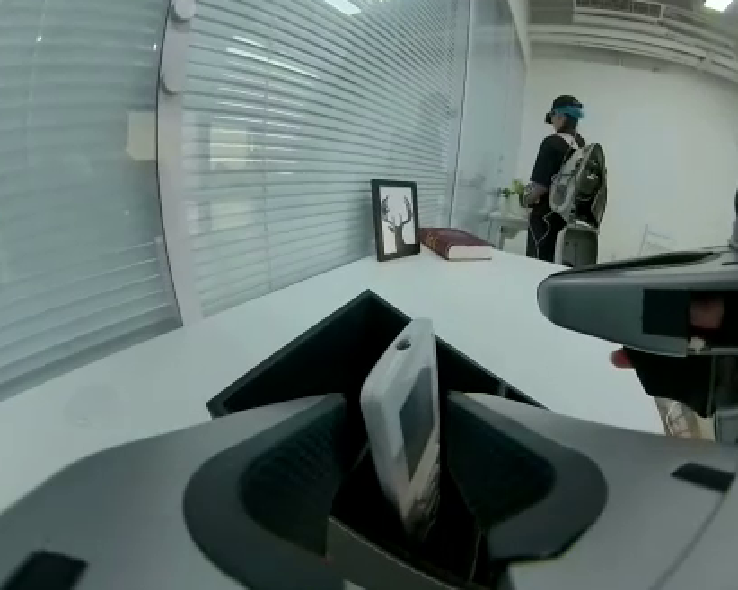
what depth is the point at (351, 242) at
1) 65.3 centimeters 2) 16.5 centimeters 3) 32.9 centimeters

1

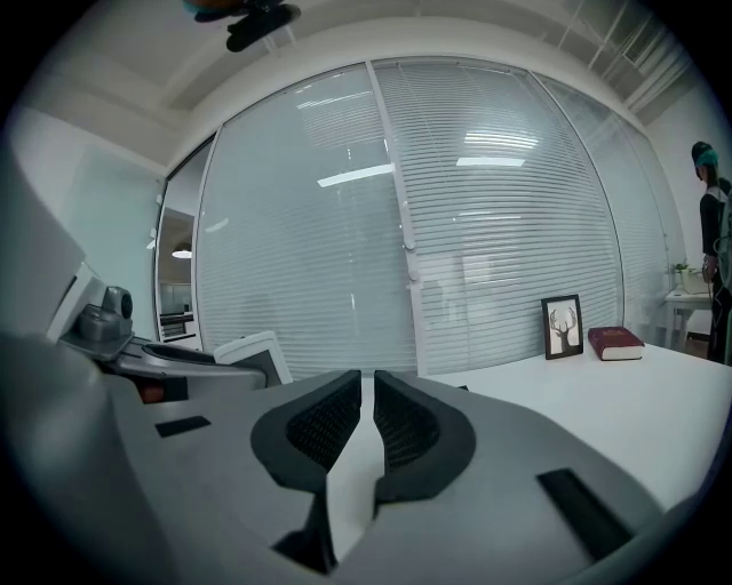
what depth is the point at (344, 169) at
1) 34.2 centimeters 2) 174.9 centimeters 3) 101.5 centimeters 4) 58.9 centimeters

4

